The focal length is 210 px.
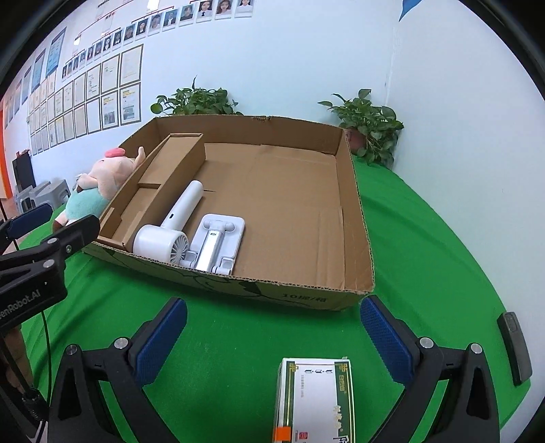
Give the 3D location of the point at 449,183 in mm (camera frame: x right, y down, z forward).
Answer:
(566, -174, 477)

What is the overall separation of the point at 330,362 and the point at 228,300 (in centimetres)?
13.8

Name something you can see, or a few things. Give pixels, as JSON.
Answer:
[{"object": "dark grey flat remote-like bar", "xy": [514, 348]}]

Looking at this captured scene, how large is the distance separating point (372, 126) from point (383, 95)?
1.147ft

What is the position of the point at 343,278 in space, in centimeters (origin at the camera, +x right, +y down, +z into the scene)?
(9.1, 5.4, 25.6)

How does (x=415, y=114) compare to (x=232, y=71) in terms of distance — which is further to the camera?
(x=232, y=71)

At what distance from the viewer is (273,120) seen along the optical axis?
385 mm

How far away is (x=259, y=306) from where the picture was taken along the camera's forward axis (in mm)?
235

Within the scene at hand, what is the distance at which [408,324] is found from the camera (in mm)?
215

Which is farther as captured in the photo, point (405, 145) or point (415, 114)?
point (405, 145)

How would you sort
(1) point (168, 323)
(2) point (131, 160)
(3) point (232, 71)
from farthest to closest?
(3) point (232, 71) → (2) point (131, 160) → (1) point (168, 323)

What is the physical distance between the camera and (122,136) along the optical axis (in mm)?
1195

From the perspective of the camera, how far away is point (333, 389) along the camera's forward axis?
130 millimetres

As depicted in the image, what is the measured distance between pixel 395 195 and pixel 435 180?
0.634 ft

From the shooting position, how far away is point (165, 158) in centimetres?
31.7

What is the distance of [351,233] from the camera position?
0.872ft

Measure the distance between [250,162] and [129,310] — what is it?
0.332m

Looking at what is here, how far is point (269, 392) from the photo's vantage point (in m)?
0.156
